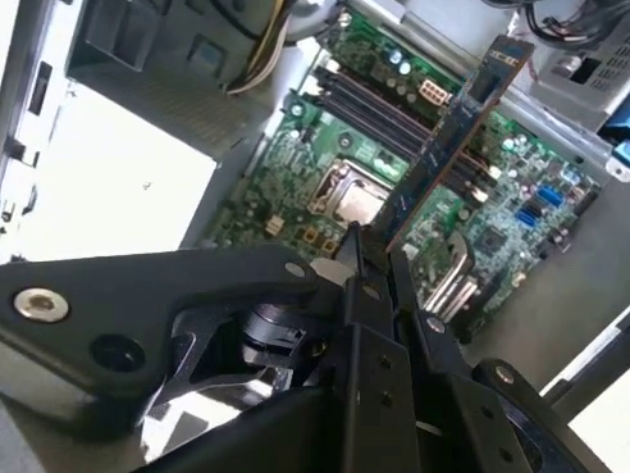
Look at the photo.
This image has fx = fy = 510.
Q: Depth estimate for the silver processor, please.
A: Estimated at 41.2 cm.
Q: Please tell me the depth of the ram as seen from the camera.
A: It's 15.5 cm away.
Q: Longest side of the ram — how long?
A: Around 7.1 cm long.
